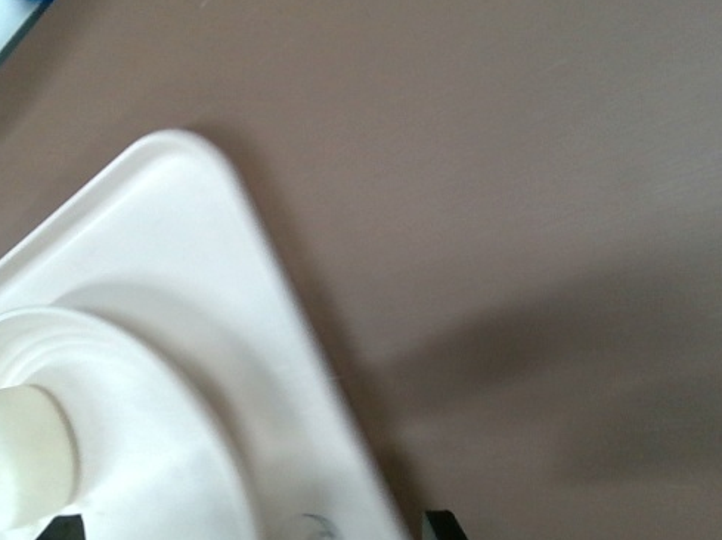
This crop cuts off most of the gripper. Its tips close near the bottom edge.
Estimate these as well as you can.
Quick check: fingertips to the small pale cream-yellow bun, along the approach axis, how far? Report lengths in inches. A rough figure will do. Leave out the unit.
4
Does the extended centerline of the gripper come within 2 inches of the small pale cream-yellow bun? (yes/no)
No
